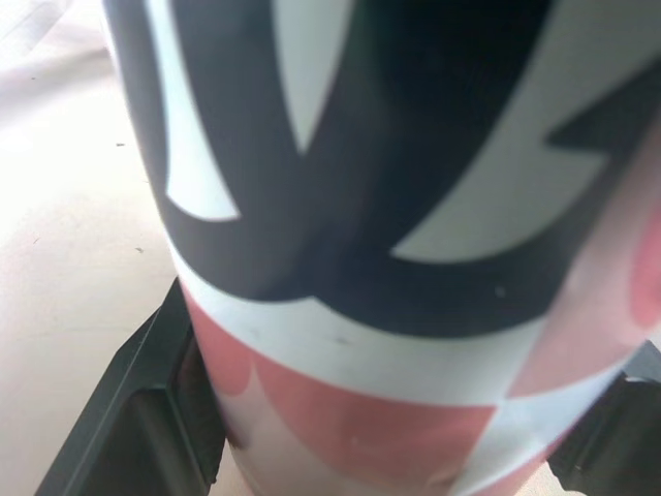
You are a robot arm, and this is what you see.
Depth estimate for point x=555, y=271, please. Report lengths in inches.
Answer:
1.7 in.
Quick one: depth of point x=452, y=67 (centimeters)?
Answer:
3.3 cm.
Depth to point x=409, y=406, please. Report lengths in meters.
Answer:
0.057 m.
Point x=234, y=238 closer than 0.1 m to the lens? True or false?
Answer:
True.
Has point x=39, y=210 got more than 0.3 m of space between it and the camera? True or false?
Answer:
False.
